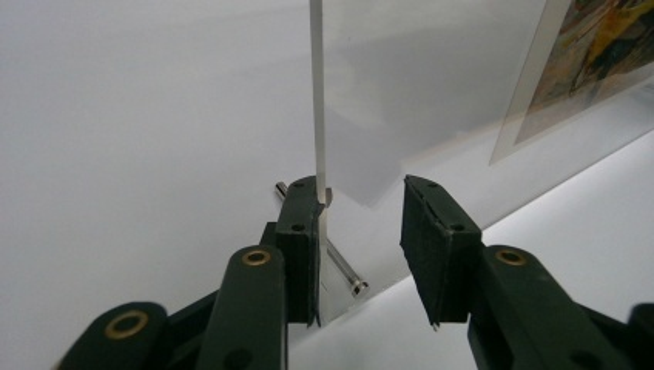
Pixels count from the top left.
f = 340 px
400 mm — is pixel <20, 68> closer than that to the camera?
Yep.
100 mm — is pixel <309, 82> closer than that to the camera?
Nope.
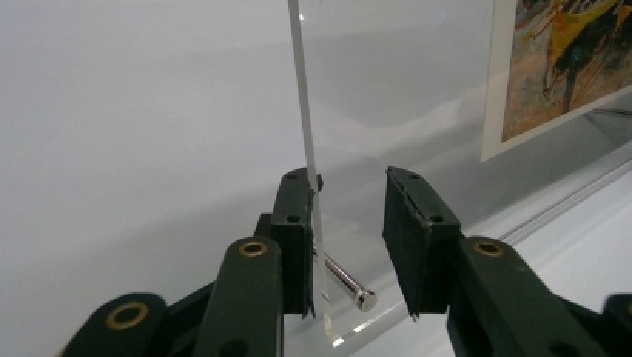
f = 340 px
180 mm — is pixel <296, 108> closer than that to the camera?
Nope.
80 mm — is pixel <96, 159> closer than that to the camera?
Nope.
